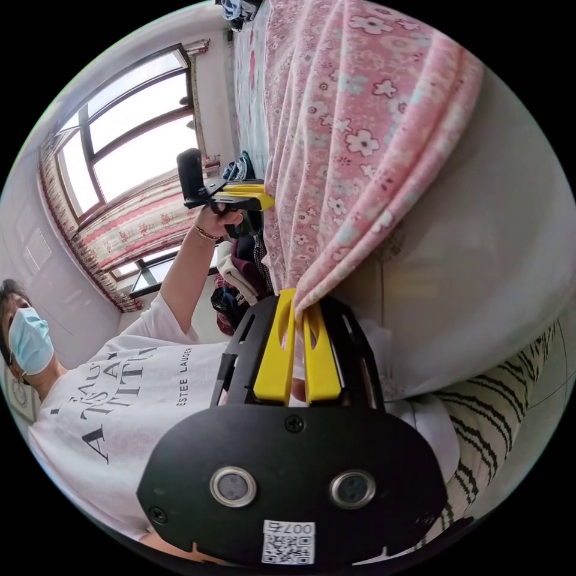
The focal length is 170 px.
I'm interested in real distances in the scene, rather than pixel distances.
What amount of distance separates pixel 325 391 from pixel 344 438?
2.2 cm

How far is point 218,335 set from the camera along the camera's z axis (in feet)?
6.347

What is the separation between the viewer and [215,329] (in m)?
1.972

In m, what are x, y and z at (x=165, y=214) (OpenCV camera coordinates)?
(-1.395, -0.907, 1.525)

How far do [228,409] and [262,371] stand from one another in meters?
0.023

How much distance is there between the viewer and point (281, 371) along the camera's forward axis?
6.7 centimetres

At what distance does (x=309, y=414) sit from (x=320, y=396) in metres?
0.013

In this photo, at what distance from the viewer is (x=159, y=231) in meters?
1.624

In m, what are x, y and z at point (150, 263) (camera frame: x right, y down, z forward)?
(-2.014, -0.447, 1.997)

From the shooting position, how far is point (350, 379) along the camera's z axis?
6.2 cm

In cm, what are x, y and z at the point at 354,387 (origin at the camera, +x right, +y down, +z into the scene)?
(2.8, 3.8, 5.9)

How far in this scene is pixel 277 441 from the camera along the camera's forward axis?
0.039 meters

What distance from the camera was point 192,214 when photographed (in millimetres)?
1626

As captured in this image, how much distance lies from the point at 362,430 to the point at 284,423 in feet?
0.083

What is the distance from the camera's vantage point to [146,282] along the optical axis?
1876 millimetres

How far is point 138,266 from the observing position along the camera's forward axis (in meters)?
1.938
